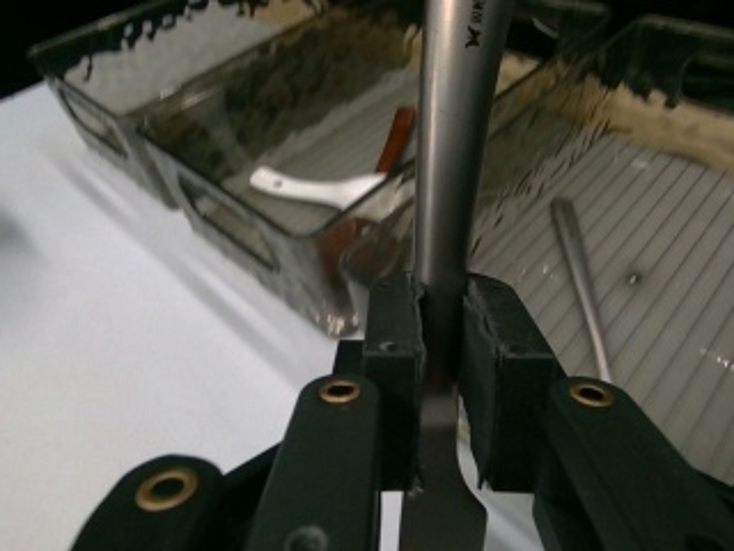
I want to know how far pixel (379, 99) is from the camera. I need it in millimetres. Roughly 414 mm from the viewpoint.
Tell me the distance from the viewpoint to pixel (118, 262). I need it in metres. I'd estimate 0.328 m.
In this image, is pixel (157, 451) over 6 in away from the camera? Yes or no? Yes.
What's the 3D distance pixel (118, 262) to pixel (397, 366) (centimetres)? Somewhere around 30.5 cm.
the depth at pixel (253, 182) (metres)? About 0.351 m.
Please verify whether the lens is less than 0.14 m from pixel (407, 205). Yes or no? No.
